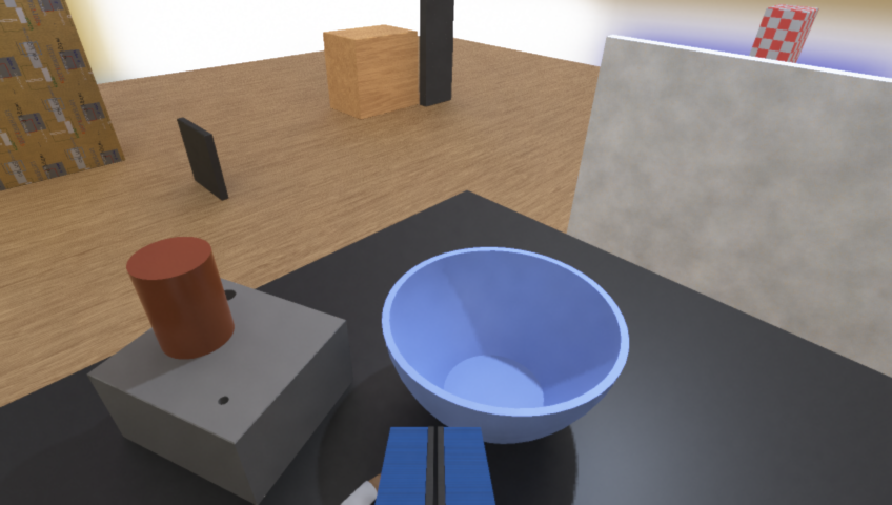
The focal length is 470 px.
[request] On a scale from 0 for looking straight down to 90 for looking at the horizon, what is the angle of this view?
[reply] 56°
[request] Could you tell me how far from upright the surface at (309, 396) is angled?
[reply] 0°
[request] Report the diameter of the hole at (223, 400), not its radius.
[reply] 5 millimeters
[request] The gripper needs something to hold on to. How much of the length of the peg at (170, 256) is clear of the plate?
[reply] 54 millimeters
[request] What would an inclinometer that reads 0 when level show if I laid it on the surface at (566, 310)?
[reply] 68°
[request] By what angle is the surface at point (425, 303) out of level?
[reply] 68°
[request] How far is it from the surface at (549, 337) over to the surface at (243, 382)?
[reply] 187 millimeters
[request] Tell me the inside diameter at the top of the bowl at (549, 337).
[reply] 127 millimeters
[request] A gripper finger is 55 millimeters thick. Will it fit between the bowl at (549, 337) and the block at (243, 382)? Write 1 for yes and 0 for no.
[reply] 0
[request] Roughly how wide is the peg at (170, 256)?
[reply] 39 millimeters
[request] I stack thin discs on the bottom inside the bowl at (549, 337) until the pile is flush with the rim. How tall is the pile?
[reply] 66 millimeters
